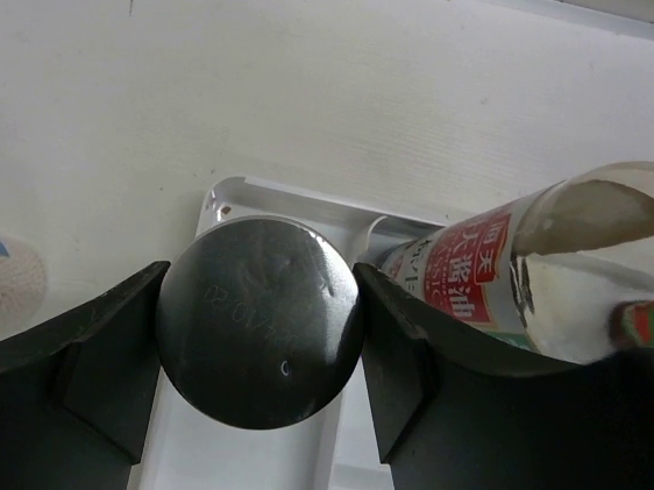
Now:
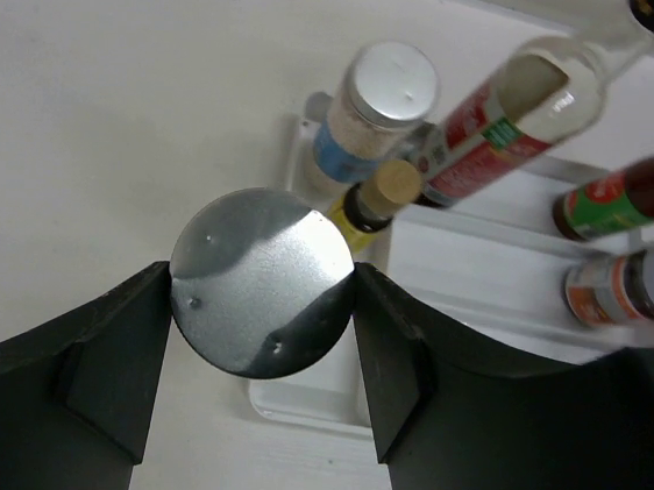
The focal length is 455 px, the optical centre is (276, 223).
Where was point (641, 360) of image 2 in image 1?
on the gripper
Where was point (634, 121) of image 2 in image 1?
out of view
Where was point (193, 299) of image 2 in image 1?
moved
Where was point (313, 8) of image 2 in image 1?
[252, 20]
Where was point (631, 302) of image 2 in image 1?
out of view
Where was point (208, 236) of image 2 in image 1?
moved
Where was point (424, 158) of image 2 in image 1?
hidden
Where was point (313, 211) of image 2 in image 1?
moved
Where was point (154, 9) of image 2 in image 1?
[12, 37]
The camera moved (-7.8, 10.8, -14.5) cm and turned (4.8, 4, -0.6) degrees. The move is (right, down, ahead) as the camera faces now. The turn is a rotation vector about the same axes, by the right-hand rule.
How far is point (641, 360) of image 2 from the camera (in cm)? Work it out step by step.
In image 1: it moves with the camera, so can't triangulate
Depth by eye: about 3.5 cm
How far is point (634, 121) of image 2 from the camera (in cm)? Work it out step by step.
In image 1: out of view, so can't triangulate
Depth by eye: about 49.4 cm
